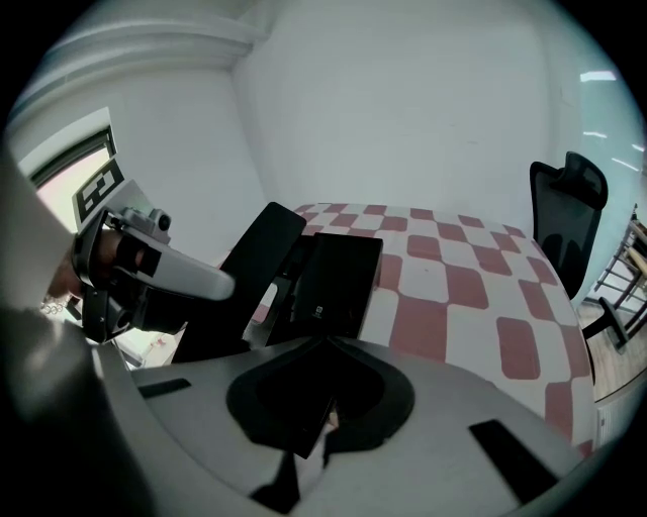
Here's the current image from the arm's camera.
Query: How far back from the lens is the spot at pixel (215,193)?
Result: 100.1 cm
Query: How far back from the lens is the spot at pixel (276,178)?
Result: 122.8 cm
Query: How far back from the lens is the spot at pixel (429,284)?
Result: 20.0 cm
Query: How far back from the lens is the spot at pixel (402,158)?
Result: 73.8 cm
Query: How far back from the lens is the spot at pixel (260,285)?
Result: 12.4 cm
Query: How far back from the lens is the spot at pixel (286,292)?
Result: 14.2 cm
